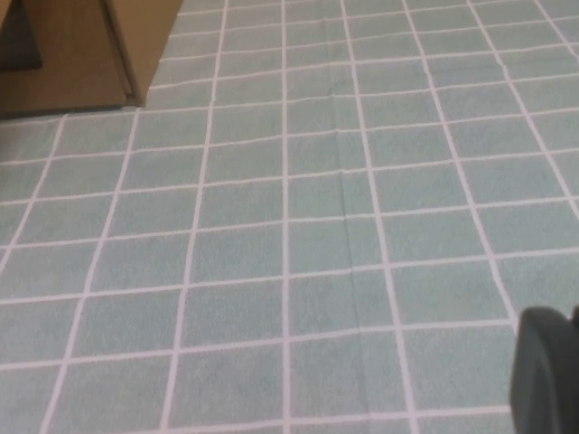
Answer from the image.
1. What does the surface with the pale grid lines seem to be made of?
Woven fabric
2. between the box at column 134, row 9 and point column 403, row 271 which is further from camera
The box at column 134, row 9.
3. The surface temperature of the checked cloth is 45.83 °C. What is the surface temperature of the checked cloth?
The checked cloth's surface temperature is 45.83 °C.
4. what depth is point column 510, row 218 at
33.7 cm.
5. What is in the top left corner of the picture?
It is a brown, box-like object that looks open, with a dark area inside.
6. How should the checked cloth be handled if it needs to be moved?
Clear anything resting on it first, then lift it gently by an edge.
